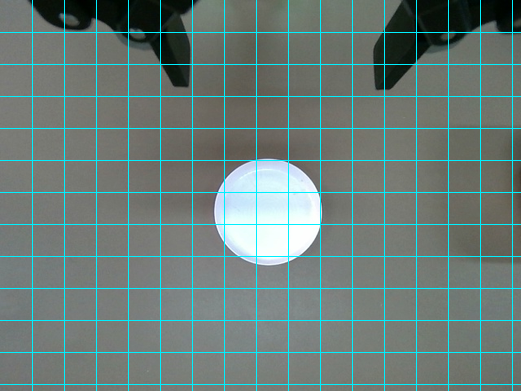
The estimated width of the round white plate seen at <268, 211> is 18.6 centimetres.
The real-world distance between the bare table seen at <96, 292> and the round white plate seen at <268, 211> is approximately 32.0 centimetres.
